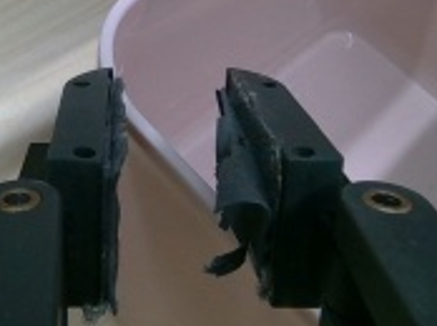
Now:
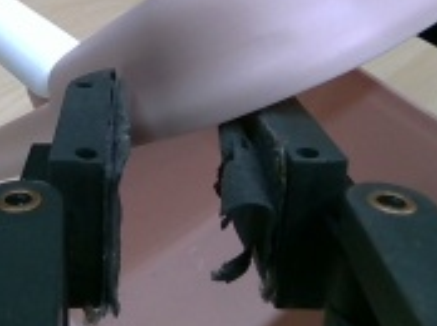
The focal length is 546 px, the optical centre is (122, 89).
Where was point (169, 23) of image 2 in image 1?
moved
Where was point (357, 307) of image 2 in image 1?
on the gripper
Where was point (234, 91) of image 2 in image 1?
moved
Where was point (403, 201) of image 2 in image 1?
on the gripper
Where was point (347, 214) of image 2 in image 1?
on the gripper
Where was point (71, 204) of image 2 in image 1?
on the gripper
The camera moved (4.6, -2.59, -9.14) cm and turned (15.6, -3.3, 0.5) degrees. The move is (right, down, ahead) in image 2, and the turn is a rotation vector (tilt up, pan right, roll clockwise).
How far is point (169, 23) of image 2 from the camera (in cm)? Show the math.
Match in image 1: it moved, so can't triangulate
Estimated depth ~ 9.5 cm
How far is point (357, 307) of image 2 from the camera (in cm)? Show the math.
Match in image 1: it moves with the camera, so can't triangulate
Estimated depth ~ 7.0 cm
